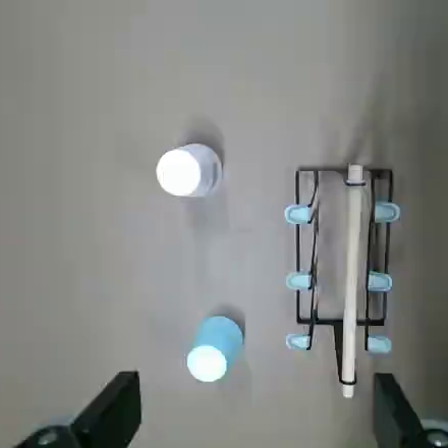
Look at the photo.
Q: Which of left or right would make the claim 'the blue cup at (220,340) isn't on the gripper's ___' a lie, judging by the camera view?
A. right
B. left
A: B
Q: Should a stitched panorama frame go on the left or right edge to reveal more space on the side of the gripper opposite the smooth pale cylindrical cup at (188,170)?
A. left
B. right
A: B
